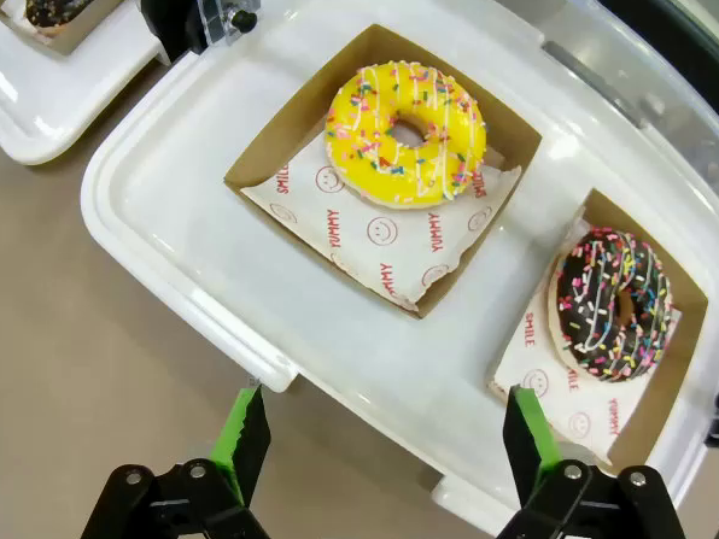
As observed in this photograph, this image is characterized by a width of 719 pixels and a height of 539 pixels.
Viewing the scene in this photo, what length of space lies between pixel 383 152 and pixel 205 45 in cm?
13.7

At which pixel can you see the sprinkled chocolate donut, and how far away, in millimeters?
(613, 300), 226 millimeters

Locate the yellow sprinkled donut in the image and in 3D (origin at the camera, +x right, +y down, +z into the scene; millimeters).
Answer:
[404,132], at (27, -82, 251)

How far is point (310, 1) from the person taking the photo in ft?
0.924

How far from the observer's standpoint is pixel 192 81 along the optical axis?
0.801ft

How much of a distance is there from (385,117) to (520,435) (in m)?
0.185

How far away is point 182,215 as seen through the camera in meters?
0.242

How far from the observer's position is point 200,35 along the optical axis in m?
0.231

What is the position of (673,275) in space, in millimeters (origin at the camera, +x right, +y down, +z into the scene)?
(217, 4, 247)

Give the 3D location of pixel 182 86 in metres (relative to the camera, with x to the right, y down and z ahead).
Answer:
(-0.111, -0.115, 0.243)

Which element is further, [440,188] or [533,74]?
[533,74]

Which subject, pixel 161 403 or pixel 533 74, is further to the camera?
pixel 533 74

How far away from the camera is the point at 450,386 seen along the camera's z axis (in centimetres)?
24.3

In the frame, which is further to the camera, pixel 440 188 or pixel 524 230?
pixel 524 230

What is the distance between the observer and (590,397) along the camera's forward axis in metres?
0.249

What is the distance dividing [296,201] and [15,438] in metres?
0.254

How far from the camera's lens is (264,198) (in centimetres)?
24.2

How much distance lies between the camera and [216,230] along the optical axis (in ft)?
0.799

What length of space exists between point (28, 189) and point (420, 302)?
0.280 metres
